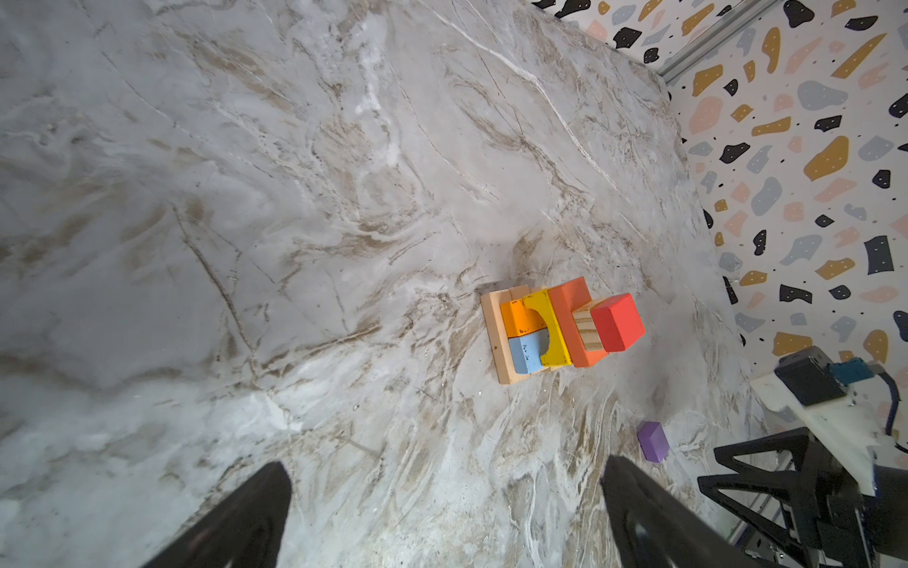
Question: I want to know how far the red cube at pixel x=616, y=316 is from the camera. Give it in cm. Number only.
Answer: 21.6

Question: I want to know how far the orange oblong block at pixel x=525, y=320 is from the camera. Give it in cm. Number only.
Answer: 27.2

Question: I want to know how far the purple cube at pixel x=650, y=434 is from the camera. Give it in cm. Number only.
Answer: 35.7

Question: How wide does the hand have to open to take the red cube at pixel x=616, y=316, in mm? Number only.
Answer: 33

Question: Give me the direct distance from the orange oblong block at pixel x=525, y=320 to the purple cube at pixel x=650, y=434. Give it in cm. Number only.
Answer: 21.9

